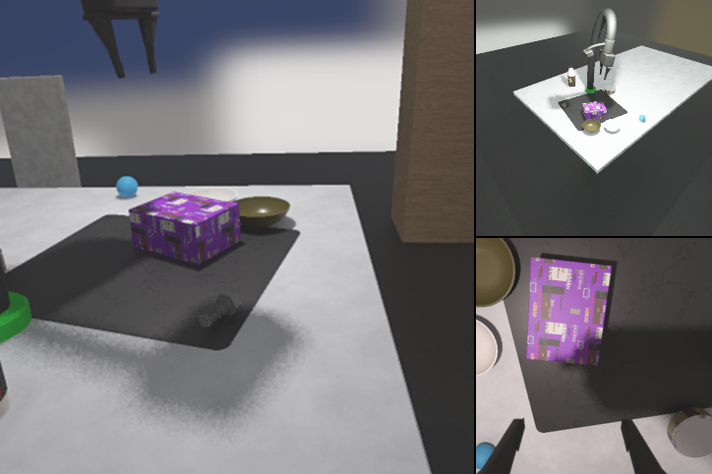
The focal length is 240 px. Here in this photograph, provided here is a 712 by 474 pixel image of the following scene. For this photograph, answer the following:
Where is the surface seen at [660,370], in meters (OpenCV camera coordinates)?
(0.111, 0.025, 0.412)

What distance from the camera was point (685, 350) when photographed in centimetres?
40.7

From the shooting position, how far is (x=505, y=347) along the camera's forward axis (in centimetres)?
38.3

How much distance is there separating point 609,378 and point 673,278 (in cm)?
18.4

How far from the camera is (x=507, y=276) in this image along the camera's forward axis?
1.131 ft

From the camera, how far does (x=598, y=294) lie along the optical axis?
312 millimetres

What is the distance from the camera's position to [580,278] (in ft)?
1.002

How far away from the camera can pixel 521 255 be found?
1.145 ft

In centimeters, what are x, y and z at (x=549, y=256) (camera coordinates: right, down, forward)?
(-6.6, -14.7, 35.2)

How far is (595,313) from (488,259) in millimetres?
180

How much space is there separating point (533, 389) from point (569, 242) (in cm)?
23.8

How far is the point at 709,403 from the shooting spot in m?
0.436

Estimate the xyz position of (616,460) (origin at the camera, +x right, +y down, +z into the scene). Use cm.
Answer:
(4.2, 20.3, 45.6)

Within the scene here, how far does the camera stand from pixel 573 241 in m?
0.350

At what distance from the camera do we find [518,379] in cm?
39.9
